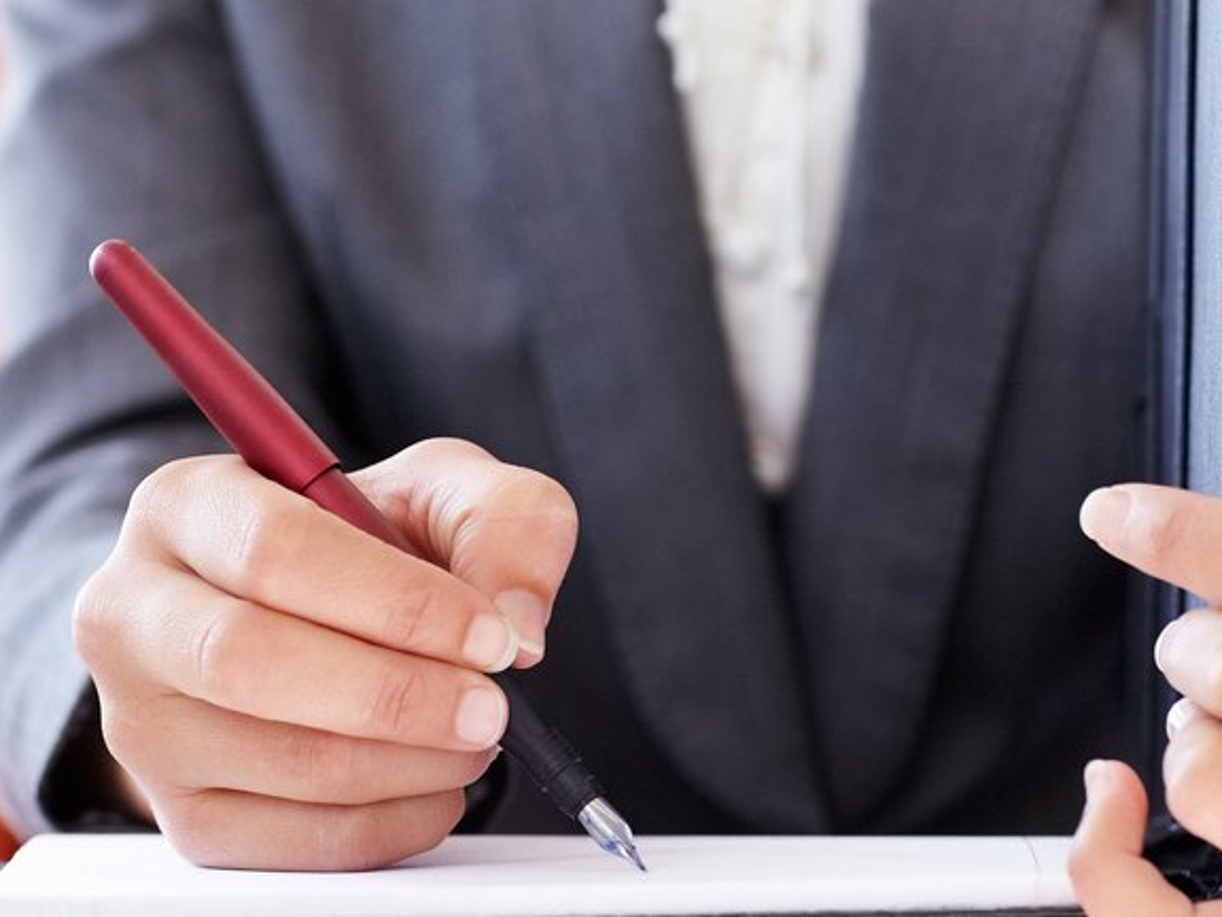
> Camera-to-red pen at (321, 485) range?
36.6 in
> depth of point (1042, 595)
44.6 in
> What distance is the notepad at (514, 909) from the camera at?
32.3 in
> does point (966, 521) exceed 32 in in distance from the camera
yes
